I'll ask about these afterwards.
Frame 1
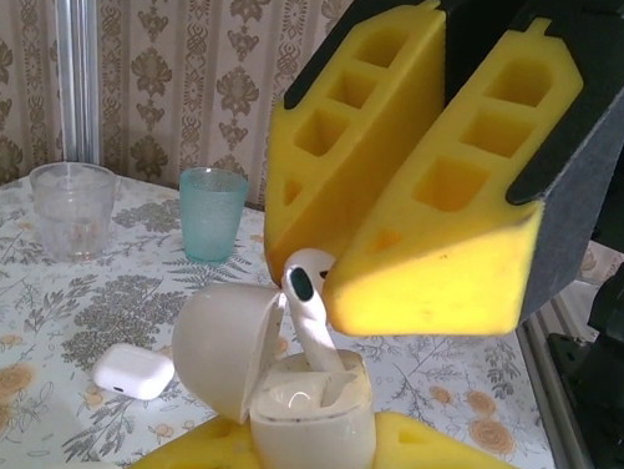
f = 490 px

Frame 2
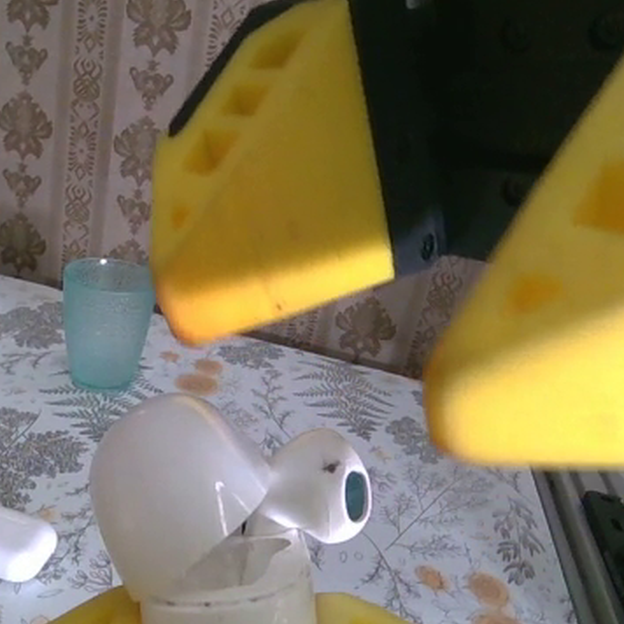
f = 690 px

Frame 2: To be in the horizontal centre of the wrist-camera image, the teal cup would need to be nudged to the right.
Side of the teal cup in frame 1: left.
